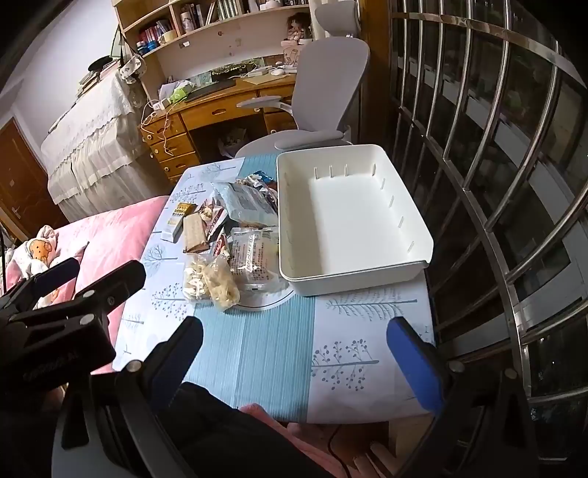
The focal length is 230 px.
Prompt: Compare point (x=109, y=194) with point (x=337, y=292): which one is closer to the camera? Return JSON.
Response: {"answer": "point (x=337, y=292)"}

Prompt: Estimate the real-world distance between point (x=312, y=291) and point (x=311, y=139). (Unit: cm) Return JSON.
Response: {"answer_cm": 52.2}

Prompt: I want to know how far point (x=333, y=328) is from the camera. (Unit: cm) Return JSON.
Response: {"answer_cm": 35.2}

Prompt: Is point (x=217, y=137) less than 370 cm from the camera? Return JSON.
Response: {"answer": true}

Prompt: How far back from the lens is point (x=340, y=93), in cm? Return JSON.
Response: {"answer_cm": 66.8}

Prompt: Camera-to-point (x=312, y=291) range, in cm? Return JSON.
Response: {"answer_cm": 36.6}

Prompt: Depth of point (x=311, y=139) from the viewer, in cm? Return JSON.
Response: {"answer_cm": 66.3}

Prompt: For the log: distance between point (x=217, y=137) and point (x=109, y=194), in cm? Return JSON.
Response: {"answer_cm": 106.4}

